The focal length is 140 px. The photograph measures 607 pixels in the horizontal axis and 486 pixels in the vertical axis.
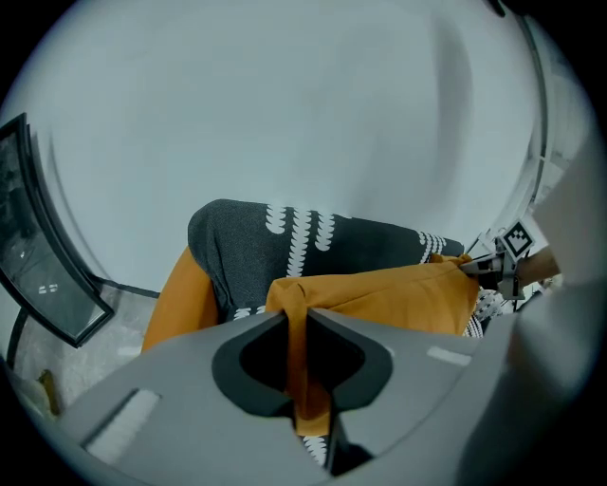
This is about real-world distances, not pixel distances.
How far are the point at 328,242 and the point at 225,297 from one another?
12.50 inches

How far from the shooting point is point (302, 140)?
283 millimetres

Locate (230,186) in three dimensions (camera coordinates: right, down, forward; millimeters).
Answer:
(-180, -141, 320)

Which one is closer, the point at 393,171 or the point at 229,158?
the point at 229,158

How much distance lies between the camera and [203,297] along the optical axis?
10.86 inches

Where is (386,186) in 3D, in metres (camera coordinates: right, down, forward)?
(0.257, -0.176, 0.390)

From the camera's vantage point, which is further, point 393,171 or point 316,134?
point 393,171

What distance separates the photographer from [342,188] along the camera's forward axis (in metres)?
0.376

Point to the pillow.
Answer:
(379, 299)

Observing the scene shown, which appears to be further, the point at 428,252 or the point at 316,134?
the point at 428,252

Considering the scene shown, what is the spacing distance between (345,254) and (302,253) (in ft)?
0.434

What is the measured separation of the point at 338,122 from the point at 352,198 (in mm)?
208

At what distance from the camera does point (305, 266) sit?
0.397 m

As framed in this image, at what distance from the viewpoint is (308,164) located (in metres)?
0.322

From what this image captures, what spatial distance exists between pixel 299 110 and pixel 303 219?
252mm

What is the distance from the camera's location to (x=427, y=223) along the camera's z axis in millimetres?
534

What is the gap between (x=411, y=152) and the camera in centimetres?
32.6

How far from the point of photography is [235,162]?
28.8cm
